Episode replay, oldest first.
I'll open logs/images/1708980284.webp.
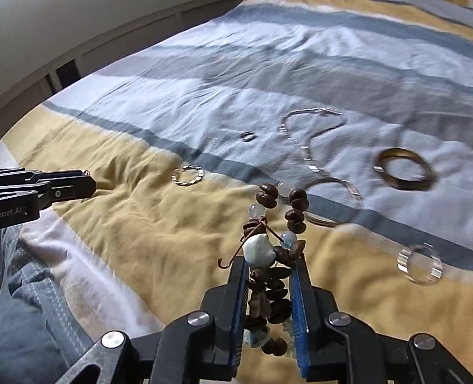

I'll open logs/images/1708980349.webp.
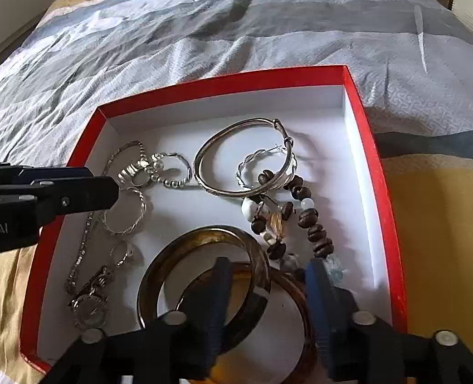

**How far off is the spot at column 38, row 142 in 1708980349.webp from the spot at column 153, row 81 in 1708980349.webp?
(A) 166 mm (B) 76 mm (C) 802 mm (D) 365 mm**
(A) 166 mm

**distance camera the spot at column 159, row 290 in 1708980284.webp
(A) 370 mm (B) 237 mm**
(B) 237 mm

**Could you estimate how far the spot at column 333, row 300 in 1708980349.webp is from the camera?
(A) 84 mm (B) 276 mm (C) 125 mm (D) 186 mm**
(A) 84 mm

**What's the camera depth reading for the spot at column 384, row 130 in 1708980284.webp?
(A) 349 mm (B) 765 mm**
(A) 349 mm

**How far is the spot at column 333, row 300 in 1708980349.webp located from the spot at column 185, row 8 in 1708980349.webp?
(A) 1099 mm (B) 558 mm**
(B) 558 mm

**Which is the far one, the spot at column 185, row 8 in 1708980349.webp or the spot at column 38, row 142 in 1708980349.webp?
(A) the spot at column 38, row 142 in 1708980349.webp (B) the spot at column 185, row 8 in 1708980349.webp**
(B) the spot at column 185, row 8 in 1708980349.webp

